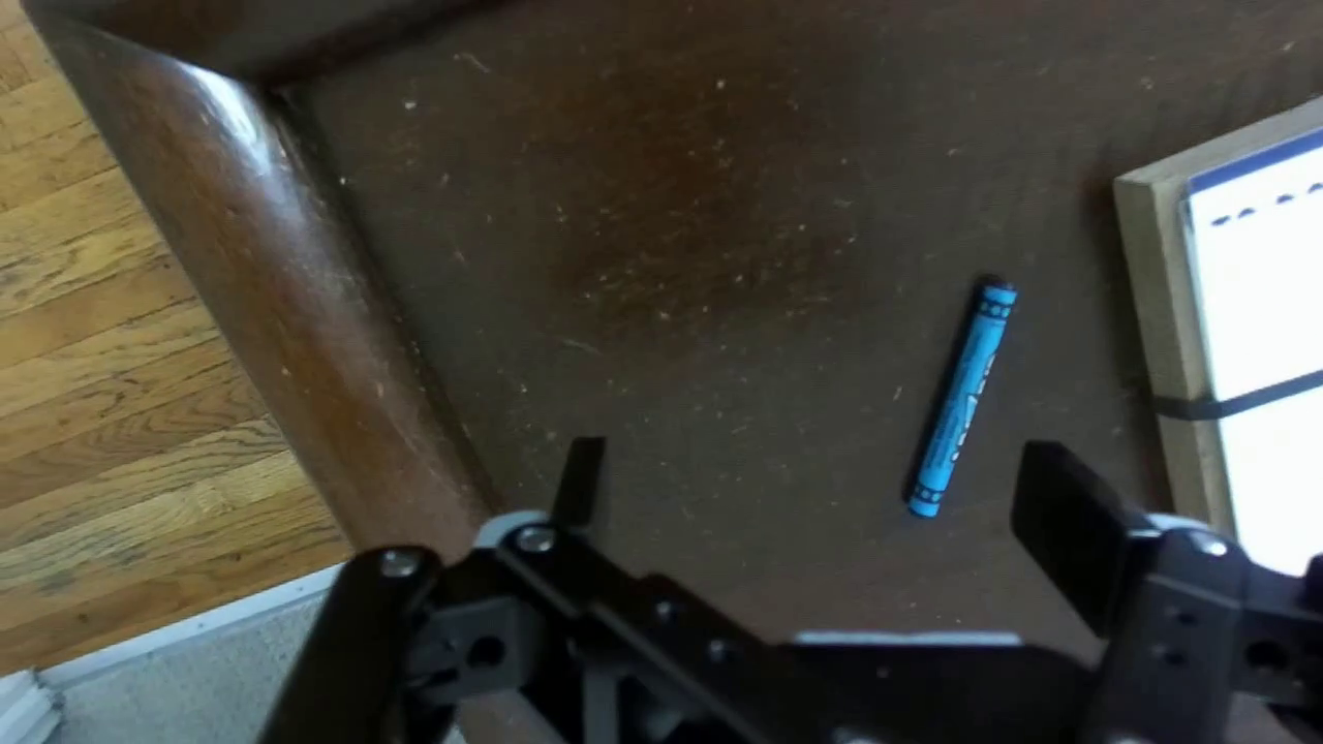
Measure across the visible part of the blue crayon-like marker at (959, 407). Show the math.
True size ~ 7.6 cm
Edge pixels: (922, 516), (1002, 283)
Size in the image = sqrt((1002 - 922)**2 + (516 - 283)**2) = 246 px
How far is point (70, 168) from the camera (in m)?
0.84
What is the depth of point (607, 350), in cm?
22.1
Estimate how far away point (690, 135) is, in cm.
20.2
